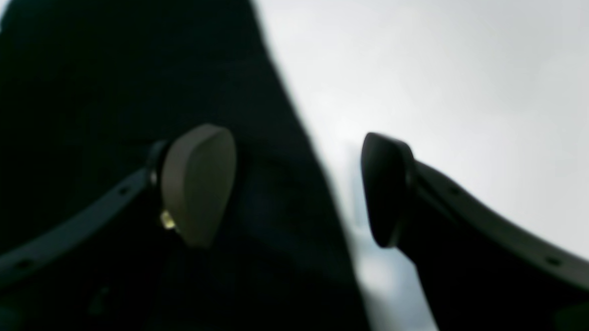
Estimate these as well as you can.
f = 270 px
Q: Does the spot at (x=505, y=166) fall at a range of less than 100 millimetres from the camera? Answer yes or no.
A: No
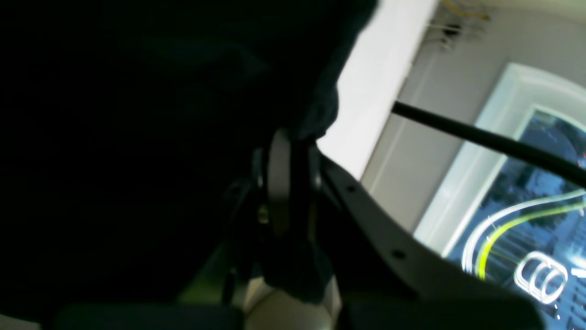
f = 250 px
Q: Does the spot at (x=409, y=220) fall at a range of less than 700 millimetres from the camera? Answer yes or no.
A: No
